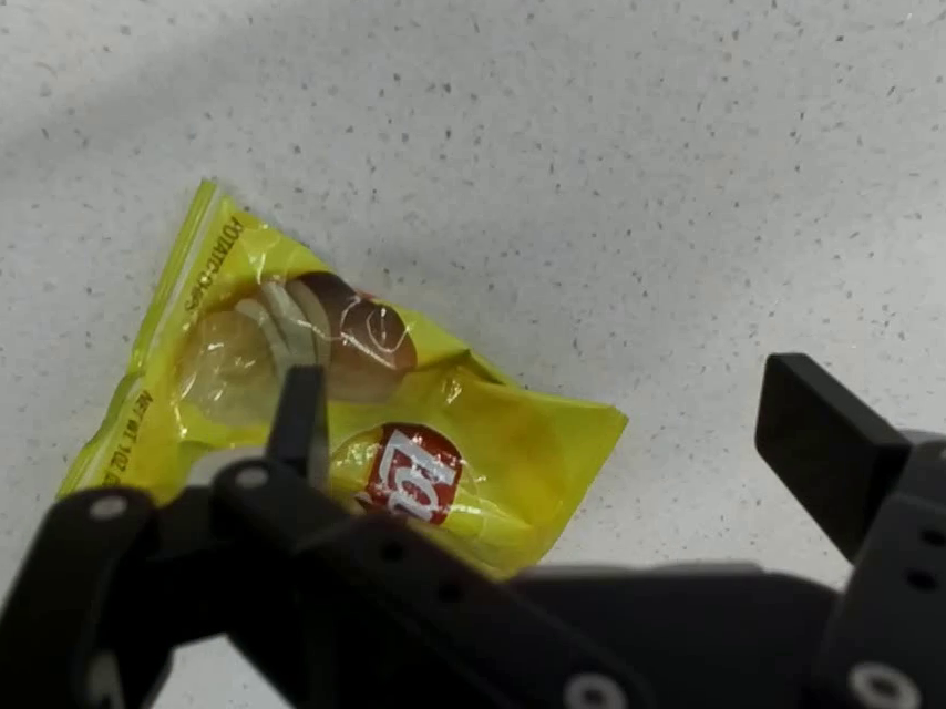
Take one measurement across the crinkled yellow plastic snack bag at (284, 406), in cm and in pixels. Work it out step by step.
True span ≈ 15.7 cm
Endpoints: (137, 338), (558, 533)
Apparent span = √((558 - 137)² + (533 - 338)²) = 464 px
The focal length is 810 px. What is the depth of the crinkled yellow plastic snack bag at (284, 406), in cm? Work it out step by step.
Depth = focal length × true span / apparent span = 810 × 15.7 / 464 = 27.4 cm
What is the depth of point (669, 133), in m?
0.26
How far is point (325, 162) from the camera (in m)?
0.25
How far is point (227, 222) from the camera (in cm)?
24.9
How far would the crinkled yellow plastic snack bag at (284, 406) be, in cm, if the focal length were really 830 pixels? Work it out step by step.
Depth = focal length × true span / apparent span = 830 × 15.7 / 464 = 28.1 cm
